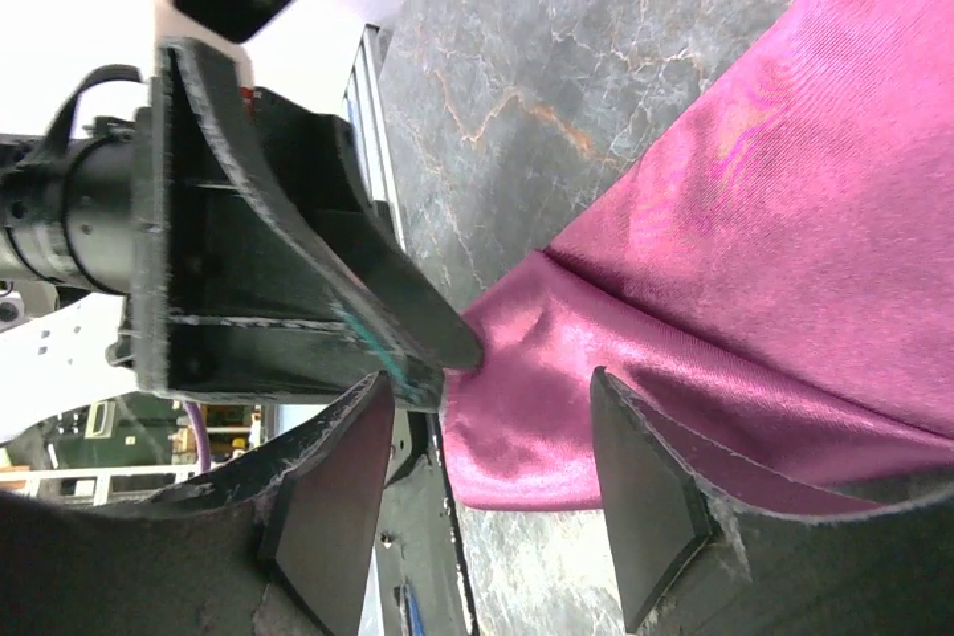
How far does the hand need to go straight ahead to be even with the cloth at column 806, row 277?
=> 0.3 inches or so.
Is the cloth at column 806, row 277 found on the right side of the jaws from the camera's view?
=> Yep.
